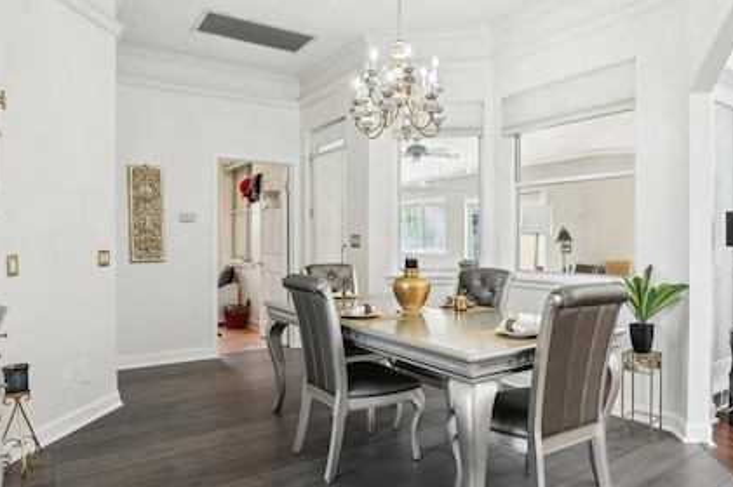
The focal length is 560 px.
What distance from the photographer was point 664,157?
3.42 m

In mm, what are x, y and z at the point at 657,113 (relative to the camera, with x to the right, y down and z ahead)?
(1881, -838, 3452)

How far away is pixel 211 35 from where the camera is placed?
5.16 metres

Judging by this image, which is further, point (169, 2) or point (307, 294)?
point (169, 2)

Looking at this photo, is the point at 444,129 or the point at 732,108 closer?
the point at 732,108

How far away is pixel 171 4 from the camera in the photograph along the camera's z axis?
451 cm

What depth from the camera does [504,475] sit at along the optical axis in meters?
2.79

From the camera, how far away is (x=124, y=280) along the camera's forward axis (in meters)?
5.42

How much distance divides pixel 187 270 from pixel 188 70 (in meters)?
2.01

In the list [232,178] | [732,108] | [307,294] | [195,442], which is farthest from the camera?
[232,178]

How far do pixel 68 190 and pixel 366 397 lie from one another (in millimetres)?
2397

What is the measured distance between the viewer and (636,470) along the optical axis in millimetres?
2794

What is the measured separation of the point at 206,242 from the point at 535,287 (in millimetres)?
3339

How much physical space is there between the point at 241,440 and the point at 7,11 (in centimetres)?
275

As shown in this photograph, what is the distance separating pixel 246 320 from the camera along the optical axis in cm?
790

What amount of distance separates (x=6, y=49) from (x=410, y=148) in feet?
9.98

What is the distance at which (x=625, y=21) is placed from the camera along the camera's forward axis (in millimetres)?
3654

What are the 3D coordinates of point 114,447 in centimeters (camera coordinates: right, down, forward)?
(-146, 119, 336)

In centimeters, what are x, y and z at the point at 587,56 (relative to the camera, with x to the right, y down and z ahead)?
(162, -137, 394)

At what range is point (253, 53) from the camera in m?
5.58

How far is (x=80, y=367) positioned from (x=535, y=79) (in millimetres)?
3912

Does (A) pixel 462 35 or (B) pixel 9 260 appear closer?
(B) pixel 9 260

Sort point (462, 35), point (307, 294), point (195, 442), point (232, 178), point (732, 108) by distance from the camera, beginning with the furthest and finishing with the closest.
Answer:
1. point (232, 178)
2. point (462, 35)
3. point (732, 108)
4. point (195, 442)
5. point (307, 294)
